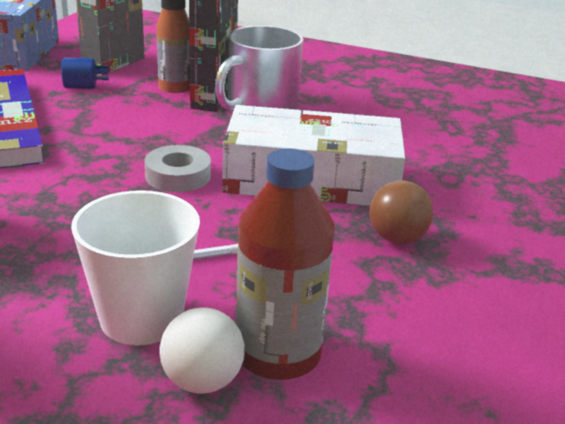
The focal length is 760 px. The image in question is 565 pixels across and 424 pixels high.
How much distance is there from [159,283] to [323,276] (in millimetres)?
114

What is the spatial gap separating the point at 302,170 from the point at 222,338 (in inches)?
4.78

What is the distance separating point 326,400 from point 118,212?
20.7cm

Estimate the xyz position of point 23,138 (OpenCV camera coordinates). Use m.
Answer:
(-0.268, -0.076, 0.788)

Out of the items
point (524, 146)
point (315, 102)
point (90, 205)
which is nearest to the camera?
point (90, 205)

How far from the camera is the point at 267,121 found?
77.1 centimetres

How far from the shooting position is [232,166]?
73.7cm

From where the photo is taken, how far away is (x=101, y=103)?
92.5cm

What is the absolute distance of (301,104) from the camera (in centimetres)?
95.5

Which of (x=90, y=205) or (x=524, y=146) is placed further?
(x=524, y=146)

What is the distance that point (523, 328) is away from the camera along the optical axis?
59.7 centimetres

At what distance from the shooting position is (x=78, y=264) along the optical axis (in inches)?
25.14

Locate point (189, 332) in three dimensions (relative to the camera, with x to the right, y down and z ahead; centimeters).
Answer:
(-6.0, 7.8, 49.1)

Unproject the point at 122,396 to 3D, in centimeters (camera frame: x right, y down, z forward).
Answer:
(-10.8, 12.4, 51.3)

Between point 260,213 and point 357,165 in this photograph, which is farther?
point 357,165

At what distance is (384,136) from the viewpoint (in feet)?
2.48

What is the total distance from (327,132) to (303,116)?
0.146ft

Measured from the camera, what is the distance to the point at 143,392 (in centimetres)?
51.6

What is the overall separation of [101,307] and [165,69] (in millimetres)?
476

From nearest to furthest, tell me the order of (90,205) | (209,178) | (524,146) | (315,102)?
(90,205) < (209,178) < (524,146) < (315,102)

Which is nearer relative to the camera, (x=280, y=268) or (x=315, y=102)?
(x=280, y=268)

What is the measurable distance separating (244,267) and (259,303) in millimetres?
26

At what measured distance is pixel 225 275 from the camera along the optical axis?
0.64 m
